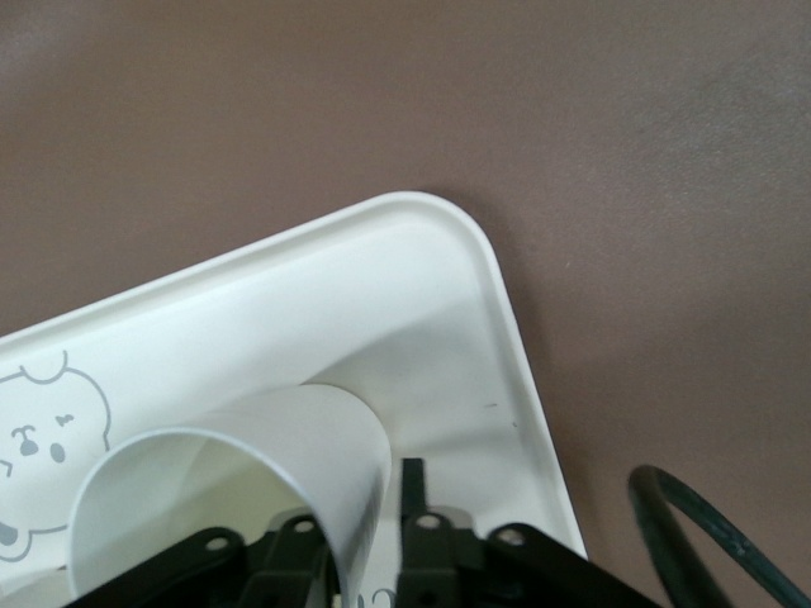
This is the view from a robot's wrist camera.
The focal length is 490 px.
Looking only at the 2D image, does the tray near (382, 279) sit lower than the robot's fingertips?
No.
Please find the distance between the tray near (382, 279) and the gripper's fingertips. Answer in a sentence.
The Euclidean distance from the gripper fingertips to the tray near (382, 279) is 7.4 cm.
